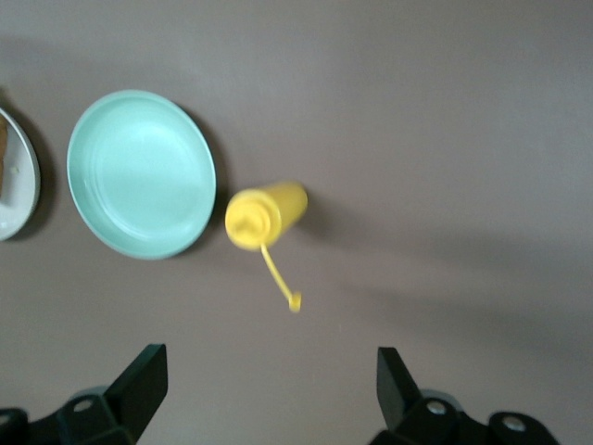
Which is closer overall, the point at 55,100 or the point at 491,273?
the point at 491,273

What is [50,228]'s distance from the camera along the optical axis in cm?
50.1

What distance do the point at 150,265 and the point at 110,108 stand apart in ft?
0.67

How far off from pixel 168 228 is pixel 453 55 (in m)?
0.38

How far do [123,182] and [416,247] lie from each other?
370 mm

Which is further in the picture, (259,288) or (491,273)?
(259,288)

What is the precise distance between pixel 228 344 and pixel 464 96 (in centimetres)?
41.3

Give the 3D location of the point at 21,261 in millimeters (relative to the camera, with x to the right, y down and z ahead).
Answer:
(-408, 56, 523)

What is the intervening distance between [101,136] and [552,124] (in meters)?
0.51

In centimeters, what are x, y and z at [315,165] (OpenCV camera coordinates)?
(1.9, -6.7, 41.0)

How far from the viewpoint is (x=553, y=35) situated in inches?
13.46

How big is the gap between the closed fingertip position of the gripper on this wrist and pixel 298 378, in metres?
0.34

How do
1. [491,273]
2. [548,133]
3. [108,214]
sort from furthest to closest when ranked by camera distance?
[108,214], [491,273], [548,133]

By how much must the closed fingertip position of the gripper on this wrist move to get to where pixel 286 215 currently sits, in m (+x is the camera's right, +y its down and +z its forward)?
(0.000, -0.067, 0.151)

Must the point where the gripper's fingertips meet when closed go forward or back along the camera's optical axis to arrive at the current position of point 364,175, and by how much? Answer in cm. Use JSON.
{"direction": "forward", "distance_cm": 23.8}

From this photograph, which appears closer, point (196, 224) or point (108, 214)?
point (196, 224)

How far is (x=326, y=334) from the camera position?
453 millimetres

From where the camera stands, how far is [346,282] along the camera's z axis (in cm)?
43.3

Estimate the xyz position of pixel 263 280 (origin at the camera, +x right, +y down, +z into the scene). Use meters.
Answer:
(-0.044, 0.071, 0.454)

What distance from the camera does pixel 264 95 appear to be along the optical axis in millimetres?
406

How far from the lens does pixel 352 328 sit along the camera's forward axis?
17.50 inches

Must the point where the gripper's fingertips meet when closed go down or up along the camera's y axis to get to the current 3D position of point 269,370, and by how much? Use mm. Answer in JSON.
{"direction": "down", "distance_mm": 137}

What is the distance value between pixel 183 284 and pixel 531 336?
1.403 feet

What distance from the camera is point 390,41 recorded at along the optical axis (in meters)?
0.37

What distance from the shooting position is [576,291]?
386 mm

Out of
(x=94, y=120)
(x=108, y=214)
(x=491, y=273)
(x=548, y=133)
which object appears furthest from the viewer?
(x=108, y=214)

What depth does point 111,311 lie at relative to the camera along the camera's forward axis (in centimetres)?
51.0
